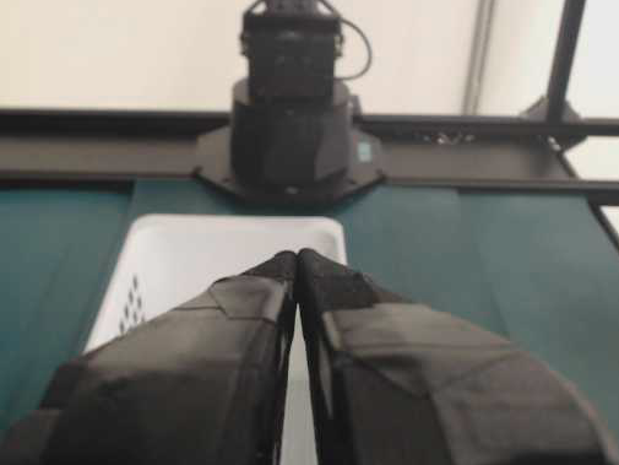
Question: The basket at (193,258) and point (494,111): which one is nearer to the camera?
Answer: the basket at (193,258)

Question: Can you tell how far point (153,26) is from the camera, in centimeters?
Answer: 130 cm

Question: Please tell me the depth of point (266,147) as seen from the camera. In centimeters, please.
Answer: 73 cm

Question: I want to know how far point (48,76) is from the camera. In centimeters, please.
Answer: 135 cm

Question: Distance of point (597,315) from camera < 100 cm?
Answer: yes

